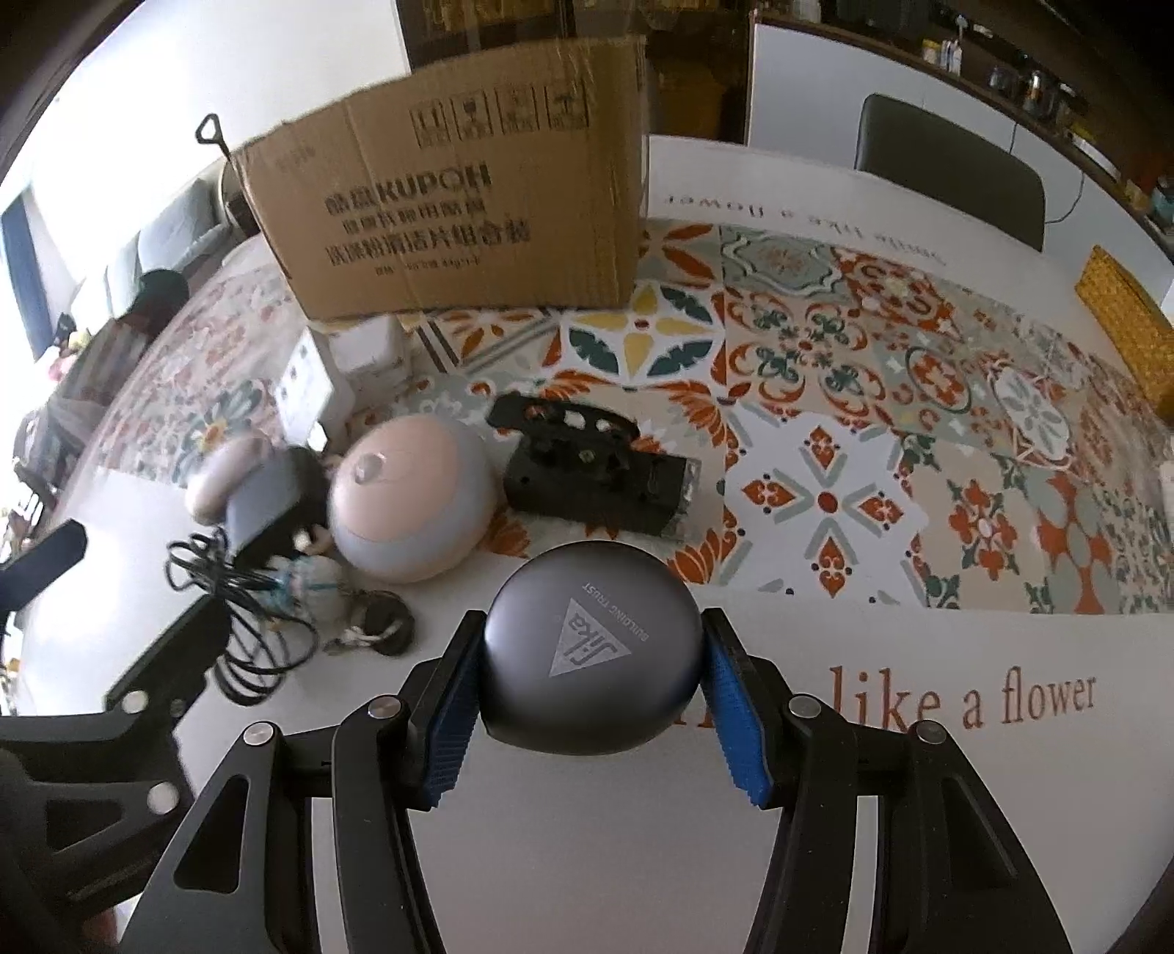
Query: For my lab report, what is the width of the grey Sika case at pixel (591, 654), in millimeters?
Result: about 50 mm
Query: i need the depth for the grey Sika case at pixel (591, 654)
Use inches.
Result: about 3.7 in
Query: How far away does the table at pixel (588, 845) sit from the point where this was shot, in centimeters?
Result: about 11.7 cm
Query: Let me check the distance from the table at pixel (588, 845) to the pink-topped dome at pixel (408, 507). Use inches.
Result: about 5.1 in
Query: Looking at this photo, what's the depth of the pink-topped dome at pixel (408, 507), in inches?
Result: about 5.8 in
